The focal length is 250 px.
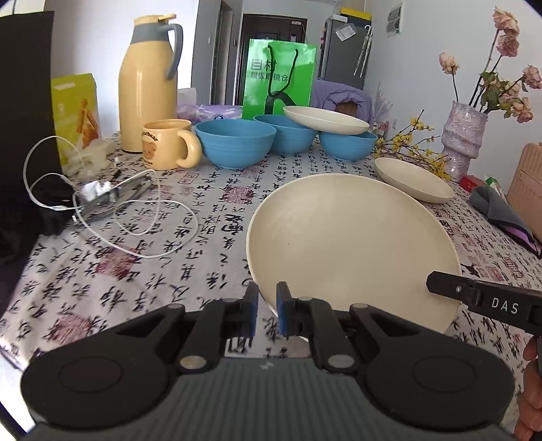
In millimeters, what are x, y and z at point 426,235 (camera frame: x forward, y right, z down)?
(215, 156, 9)

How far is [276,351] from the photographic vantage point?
170mm

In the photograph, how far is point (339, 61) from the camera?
2.47 m

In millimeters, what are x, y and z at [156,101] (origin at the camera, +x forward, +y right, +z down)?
(433, -225, -251)

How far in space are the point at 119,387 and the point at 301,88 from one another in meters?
0.65

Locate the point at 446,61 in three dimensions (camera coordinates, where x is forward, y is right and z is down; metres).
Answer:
(0.466, 0.506, -0.465)

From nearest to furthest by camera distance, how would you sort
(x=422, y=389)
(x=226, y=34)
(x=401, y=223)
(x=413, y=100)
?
(x=422, y=389) < (x=401, y=223) < (x=413, y=100) < (x=226, y=34)

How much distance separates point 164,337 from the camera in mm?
68

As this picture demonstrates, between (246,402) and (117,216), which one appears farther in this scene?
(117,216)

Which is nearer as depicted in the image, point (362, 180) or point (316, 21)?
point (362, 180)

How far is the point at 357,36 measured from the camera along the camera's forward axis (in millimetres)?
2231

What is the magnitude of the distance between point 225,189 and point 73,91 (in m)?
0.40

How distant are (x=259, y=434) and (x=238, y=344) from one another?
0.14 meters

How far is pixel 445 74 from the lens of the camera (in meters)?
1.02

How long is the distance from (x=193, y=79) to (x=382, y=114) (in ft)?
6.64

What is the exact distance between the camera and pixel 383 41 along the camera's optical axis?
73.55 inches

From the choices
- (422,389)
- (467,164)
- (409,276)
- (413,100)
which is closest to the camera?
(422,389)

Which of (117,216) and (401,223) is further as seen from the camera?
(117,216)

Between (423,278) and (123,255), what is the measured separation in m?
0.29

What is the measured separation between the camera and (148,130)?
0.37m

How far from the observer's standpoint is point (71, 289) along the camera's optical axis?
18.0cm

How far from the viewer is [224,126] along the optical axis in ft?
1.55

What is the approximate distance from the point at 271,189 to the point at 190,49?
2.66 meters
